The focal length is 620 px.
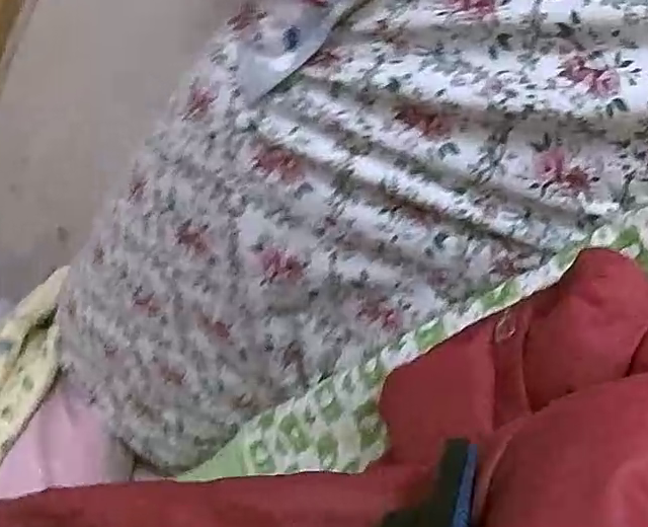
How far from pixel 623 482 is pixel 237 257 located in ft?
1.835

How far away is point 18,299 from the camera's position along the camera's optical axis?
4.422 feet

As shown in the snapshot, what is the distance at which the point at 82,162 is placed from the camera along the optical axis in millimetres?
1026

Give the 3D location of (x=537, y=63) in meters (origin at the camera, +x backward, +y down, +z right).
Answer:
(-0.447, -0.158, 0.158)

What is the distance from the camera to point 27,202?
1152 millimetres

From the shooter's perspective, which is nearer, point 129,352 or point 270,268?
point 270,268

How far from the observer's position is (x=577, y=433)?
9.6 centimetres

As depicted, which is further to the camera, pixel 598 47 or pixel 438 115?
pixel 438 115

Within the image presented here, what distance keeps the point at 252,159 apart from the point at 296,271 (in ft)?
0.378

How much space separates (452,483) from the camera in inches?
4.00

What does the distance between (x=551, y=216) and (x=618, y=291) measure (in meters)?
0.133

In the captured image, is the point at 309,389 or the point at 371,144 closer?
the point at 371,144

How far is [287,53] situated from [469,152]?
0.184 m

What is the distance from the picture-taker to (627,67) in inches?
16.22

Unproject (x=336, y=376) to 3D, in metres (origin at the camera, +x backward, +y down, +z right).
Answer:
(-0.677, 0.122, 0.012)

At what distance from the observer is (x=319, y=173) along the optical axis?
1.816 ft

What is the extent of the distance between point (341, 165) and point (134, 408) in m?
0.554

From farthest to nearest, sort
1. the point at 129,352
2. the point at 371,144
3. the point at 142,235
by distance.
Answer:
the point at 129,352 → the point at 142,235 → the point at 371,144

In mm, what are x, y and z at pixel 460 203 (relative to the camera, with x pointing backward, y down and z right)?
(-516, -51, 114)

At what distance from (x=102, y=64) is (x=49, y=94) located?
15.7 cm

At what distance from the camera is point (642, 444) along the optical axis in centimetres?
9.0

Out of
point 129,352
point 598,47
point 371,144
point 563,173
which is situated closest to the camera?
point 598,47

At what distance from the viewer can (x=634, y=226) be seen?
1.462 ft
